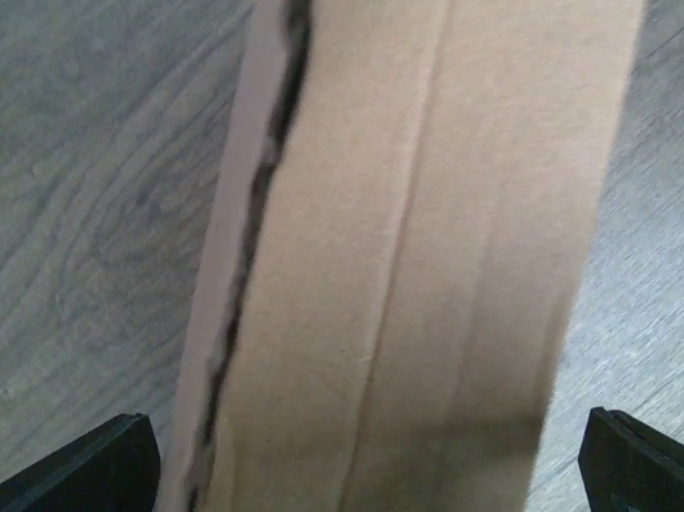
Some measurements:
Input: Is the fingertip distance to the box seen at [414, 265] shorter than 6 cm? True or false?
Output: true
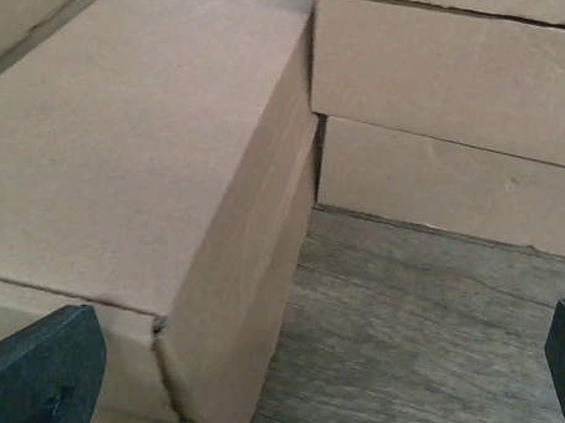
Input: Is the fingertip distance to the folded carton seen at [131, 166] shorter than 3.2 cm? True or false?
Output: false
